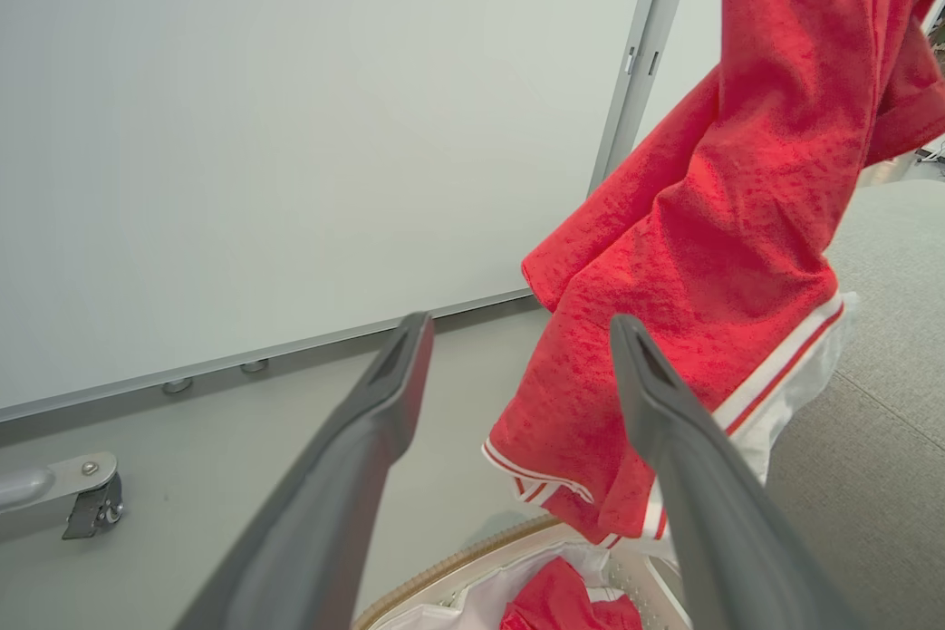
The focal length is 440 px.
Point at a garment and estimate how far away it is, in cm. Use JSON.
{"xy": [691, 243], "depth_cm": 19.0}
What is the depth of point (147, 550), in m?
0.458
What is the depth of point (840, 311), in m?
0.182
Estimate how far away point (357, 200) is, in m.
0.568
